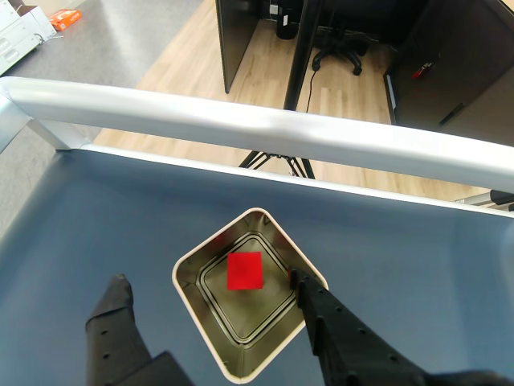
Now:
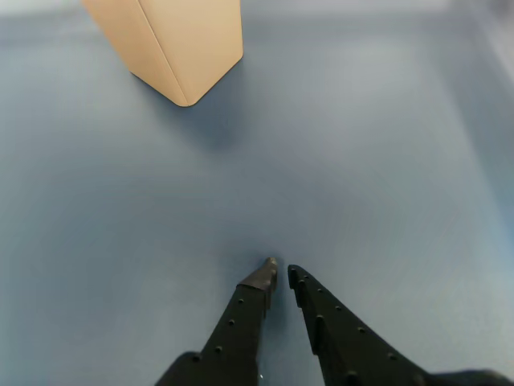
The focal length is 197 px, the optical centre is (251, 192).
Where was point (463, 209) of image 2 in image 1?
out of view
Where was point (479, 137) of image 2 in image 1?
out of view
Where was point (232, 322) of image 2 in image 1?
on the gripper
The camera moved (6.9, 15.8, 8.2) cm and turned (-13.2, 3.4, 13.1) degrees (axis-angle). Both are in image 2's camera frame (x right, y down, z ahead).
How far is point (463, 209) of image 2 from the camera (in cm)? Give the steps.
In image 1: out of view, so can't triangulate
Depth ≈ 13.2 cm
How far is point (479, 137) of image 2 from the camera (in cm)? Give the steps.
In image 1: out of view, so can't triangulate
Depth ≈ 14.4 cm
